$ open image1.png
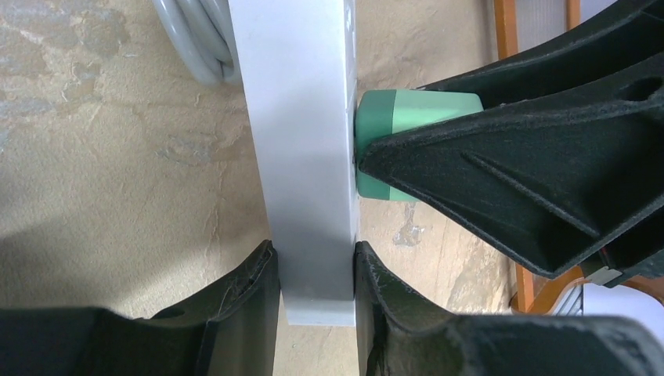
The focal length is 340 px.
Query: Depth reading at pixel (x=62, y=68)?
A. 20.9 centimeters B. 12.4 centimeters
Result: B. 12.4 centimeters
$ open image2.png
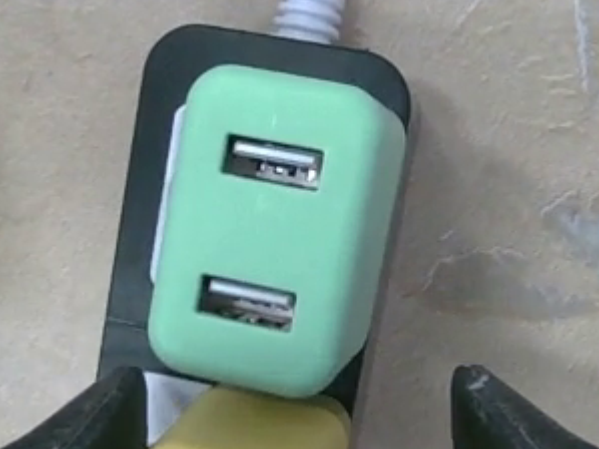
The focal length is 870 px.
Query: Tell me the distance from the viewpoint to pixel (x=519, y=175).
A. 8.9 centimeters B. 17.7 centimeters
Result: B. 17.7 centimeters
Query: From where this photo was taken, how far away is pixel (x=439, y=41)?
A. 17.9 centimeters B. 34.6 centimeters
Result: A. 17.9 centimeters
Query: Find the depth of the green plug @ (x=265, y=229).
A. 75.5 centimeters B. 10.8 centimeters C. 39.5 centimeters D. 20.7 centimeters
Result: B. 10.8 centimeters
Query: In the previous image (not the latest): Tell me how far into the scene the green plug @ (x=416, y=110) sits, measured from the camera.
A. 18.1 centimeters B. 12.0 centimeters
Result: B. 12.0 centimeters
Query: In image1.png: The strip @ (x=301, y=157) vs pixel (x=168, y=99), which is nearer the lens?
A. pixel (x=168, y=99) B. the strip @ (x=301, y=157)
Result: B. the strip @ (x=301, y=157)
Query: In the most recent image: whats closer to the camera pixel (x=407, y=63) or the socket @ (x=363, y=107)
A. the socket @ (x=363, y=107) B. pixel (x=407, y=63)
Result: A. the socket @ (x=363, y=107)
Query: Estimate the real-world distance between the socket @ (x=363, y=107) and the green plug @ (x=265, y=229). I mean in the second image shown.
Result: 1.9 centimeters
